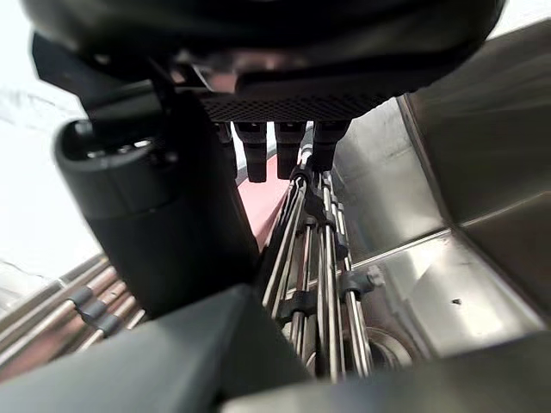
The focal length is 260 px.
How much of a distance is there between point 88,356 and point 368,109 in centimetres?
8.0

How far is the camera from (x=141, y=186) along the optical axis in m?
0.05

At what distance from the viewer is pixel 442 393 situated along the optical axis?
0.104ft

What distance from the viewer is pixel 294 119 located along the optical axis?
0.07m

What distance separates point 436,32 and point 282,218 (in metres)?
0.06

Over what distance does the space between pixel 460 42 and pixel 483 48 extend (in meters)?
0.25

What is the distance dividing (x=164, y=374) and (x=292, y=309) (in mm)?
41

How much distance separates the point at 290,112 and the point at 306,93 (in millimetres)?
11

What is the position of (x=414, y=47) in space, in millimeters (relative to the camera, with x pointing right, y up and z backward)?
(23, 28, -45)

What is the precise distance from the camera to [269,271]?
6.5cm

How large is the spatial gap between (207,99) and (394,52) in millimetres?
38

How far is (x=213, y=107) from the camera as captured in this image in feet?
0.20

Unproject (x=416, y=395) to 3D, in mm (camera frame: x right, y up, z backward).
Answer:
(17, -23, -32)

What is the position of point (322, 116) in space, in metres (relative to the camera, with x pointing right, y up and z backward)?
(0.012, 0.026, -0.071)

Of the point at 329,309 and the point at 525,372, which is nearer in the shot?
the point at 525,372

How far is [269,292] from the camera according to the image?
0.06 meters

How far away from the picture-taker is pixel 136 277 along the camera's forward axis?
54mm

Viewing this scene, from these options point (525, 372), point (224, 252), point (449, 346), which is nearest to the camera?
point (525, 372)

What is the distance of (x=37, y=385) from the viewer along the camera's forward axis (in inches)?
1.70

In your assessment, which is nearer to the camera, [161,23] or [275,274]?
[161,23]

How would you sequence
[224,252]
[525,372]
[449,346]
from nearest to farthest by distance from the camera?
[525,372] → [224,252] → [449,346]

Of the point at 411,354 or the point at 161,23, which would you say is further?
the point at 411,354

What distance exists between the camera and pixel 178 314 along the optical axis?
0.164 feet
